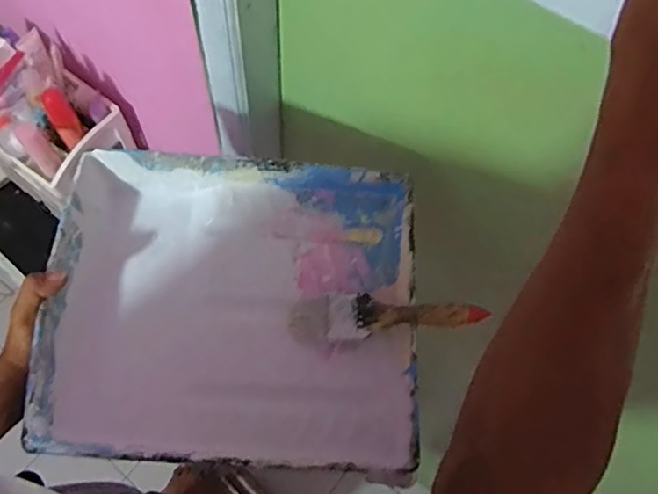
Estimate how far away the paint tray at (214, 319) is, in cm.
56.4
